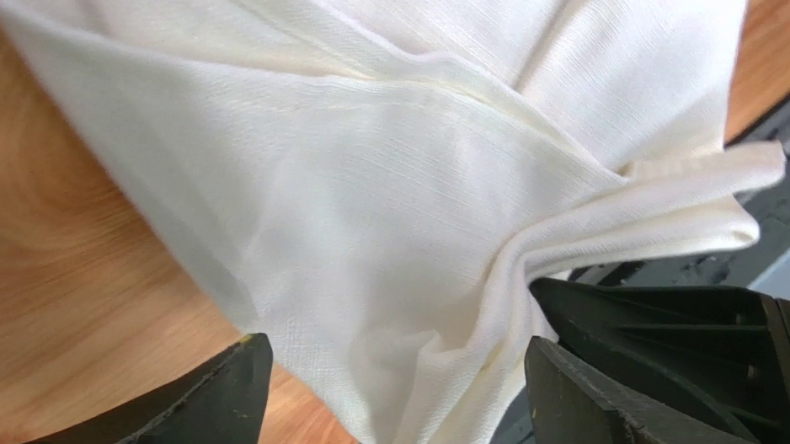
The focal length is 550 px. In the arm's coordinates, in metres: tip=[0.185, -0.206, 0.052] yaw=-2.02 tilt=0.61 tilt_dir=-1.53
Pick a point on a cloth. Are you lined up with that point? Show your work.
Cloth: at (391, 141)
Where the gripper would land if lowered vertically: (333, 277)
Error right in the image ≈ 0.022 m
Error up in the image ≈ 0.042 m
Image right, in the arm's axes = (cos(yaw), sin(yaw)) = (cos(-2.02), sin(-2.02)) = (-0.434, -0.901)
Image up, in the arm's axes = (-sin(yaw), cos(yaw)) = (0.901, -0.434)
Move = error right * image right + error up * image up = 0.022 * (-0.434, -0.901) + 0.042 * (0.901, -0.434) = (0.028, -0.038) m
Goal = tip + move = (0.185, -0.206) + (0.028, -0.038) = (0.213, -0.244) m
Distance to move = sqrt(0.028^2 + (-0.038)^2) = 0.047 m
Lined up (within 0.02 m)? 0.047 >= 0.02, so no
